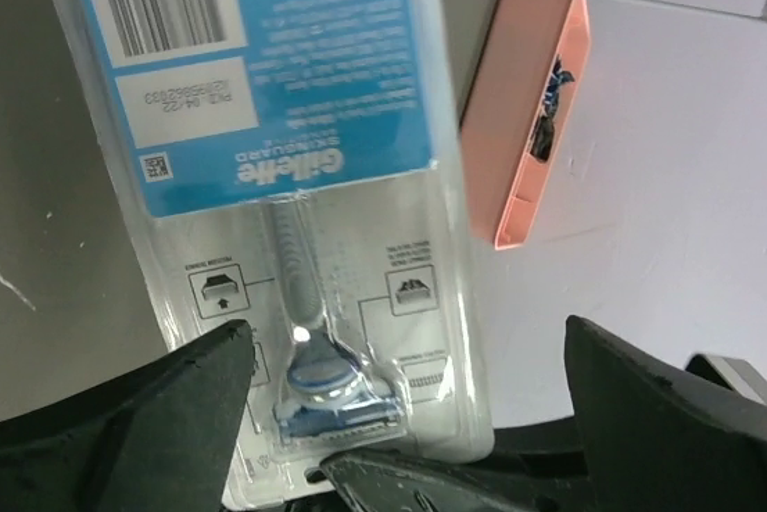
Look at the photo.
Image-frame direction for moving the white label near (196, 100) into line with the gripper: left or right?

Right

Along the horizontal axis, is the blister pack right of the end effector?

No

